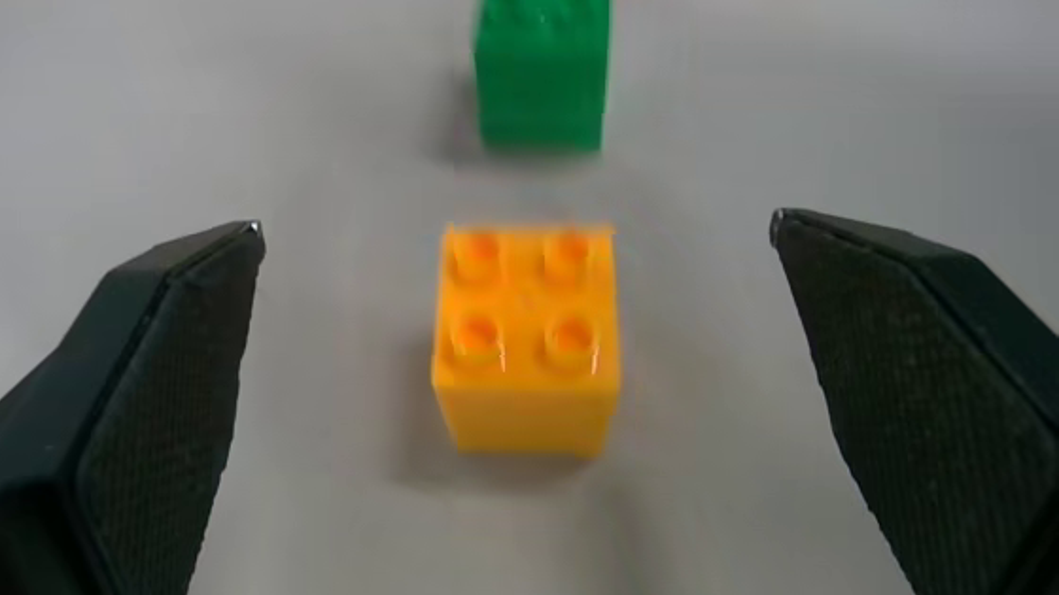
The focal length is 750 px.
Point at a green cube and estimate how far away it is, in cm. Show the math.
Pixel: (543, 10)
Opposite edges: (475, 49), (607, 56)
Apparent size = sqrt((607 - 475)**2 + (56 - 49)**2) = 132 px
Real size ~ 2.9 cm
Depth = focal length * real size / apparent size = 750 * 2.9 / 132 = 16.5 cm
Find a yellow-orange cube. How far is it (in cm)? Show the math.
Pixel: (526, 365)
Opposite edges: (435, 341), (619, 341)
Apparent size = 619 - 435 = 184 px
Real size ~ 3.0 cm
Depth = focal length * real size / apparent size = 750 * 3.0 / 184 = 12.2 cm
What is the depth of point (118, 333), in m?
0.067
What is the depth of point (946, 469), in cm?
6.7
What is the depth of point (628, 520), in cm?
13.2
